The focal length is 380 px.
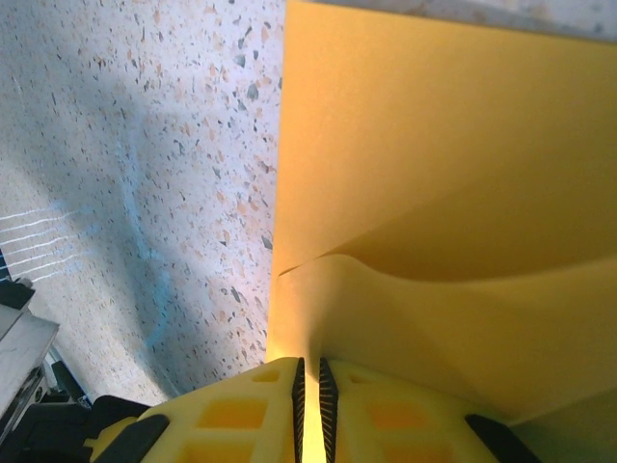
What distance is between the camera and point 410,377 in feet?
0.24

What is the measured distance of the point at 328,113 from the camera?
0.223ft

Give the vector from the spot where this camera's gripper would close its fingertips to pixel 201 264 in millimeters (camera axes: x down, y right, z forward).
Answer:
(-25, -37, 29)

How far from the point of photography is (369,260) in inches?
2.84

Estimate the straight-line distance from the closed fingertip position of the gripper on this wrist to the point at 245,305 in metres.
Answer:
0.03

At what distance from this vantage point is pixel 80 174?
0.583 feet

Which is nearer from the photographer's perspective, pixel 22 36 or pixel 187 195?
pixel 187 195

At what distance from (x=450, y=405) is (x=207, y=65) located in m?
0.09

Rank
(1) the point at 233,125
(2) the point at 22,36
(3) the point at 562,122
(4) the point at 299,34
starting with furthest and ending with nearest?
1. (2) the point at 22,36
2. (1) the point at 233,125
3. (4) the point at 299,34
4. (3) the point at 562,122

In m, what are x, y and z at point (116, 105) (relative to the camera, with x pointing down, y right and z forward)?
(-0.044, -0.066, 0.128)

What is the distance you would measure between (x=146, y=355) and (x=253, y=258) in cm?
13.2

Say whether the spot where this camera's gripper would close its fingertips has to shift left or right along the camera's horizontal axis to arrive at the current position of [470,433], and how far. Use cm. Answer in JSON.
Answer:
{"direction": "right", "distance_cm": 2.3}

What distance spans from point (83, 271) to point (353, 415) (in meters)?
0.23

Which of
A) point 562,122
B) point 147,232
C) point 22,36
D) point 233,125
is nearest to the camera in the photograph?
point 562,122

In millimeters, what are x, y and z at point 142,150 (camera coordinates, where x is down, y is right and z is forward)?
(-28, -56, 125)

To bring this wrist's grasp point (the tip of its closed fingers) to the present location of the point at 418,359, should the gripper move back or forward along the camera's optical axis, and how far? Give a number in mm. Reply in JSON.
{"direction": "back", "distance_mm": 22}

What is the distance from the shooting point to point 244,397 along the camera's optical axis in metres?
0.07

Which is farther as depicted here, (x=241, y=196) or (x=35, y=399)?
(x=35, y=399)

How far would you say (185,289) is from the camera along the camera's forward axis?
136 millimetres

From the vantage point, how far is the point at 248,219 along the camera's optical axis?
96mm

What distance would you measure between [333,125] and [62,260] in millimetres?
269

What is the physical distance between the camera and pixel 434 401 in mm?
67

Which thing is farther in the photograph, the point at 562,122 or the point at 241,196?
the point at 241,196

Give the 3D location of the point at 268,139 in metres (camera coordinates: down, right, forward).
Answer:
(-0.021, -0.009, 0.082)

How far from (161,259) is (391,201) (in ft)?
0.35

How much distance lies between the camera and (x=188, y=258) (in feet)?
0.41

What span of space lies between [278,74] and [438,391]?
68 millimetres
